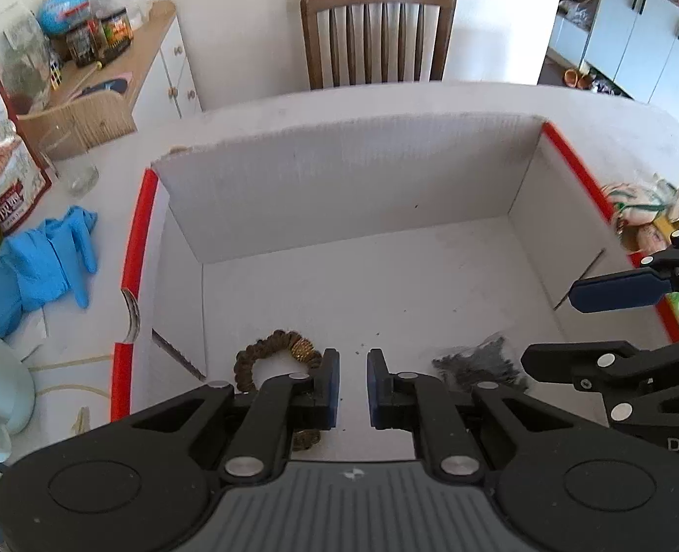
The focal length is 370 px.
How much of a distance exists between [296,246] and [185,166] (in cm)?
11.3

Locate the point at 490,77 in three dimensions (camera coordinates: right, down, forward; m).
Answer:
(0.570, -0.755, 1.172)

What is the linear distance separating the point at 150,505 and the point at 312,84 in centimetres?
108.2

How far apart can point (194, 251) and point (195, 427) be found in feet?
0.741

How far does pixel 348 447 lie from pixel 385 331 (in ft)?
0.279

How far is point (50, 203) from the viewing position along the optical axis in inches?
13.90

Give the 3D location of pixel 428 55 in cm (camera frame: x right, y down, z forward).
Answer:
(27.2, -68.4, 97.4)

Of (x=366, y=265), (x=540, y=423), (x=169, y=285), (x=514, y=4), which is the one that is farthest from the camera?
(x=514, y=4)

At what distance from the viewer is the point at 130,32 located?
588 millimetres

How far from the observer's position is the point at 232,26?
0.831 meters

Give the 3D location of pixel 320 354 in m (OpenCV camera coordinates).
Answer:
(-0.013, 0.052, 0.242)

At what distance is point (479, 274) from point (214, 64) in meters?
1.009

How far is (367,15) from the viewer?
0.850 metres

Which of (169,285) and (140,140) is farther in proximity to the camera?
(140,140)

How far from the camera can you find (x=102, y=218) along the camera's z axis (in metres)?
0.332

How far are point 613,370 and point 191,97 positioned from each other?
1.043m

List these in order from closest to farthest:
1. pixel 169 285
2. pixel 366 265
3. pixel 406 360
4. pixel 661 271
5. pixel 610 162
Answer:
pixel 661 271, pixel 169 285, pixel 406 360, pixel 366 265, pixel 610 162

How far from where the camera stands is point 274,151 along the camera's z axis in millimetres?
222

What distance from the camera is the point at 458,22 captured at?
37.65 inches

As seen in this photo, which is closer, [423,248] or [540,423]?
[540,423]

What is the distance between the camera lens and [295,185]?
0.808 ft

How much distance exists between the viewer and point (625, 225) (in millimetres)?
271

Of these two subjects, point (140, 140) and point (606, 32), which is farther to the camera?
point (606, 32)
